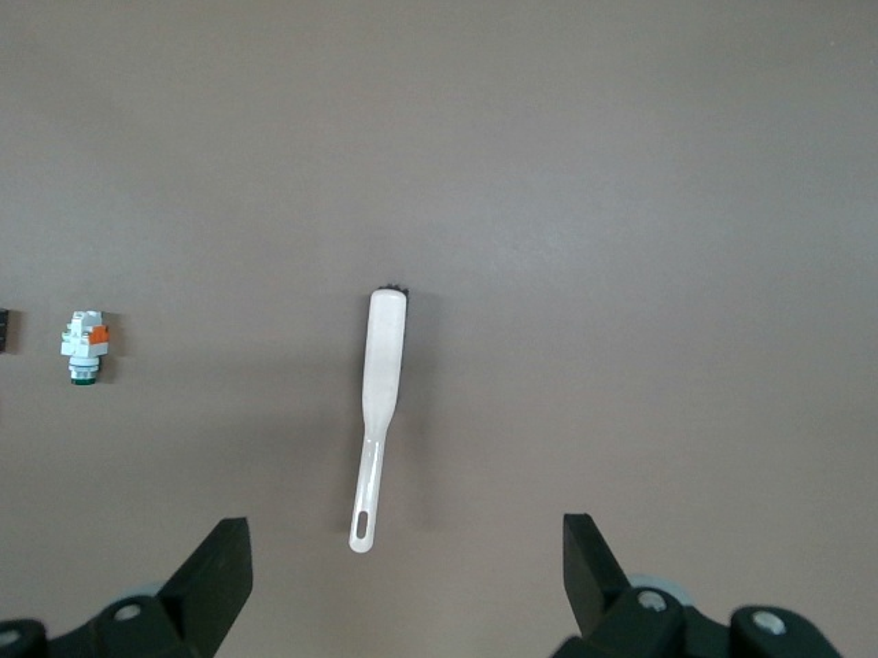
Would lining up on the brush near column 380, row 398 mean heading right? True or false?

False.

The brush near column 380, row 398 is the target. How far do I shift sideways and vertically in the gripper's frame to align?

Left 2.0 inches / down 2.4 inches.

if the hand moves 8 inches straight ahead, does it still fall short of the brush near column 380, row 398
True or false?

True.

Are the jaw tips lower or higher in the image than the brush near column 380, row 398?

Lower.

